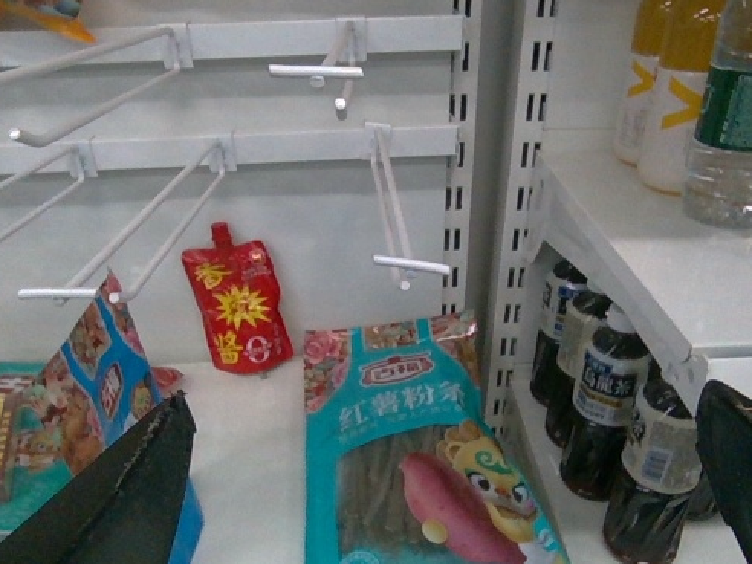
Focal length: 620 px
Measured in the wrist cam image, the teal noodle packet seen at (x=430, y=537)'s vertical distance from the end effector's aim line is 329 millimeters down.
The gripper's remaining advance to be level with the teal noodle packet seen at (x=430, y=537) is 226 millimeters.
